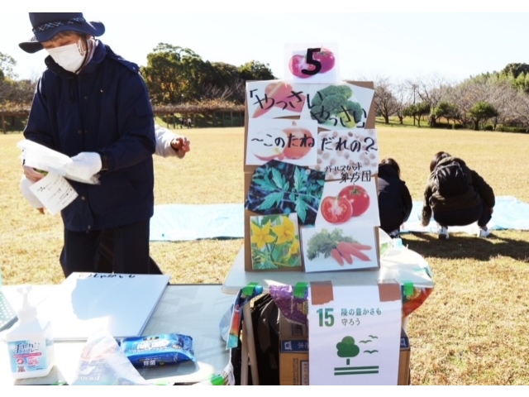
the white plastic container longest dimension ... 19 centimetres
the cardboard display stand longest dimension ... 56 centimetres
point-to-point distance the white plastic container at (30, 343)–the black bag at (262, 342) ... 69 centimetres
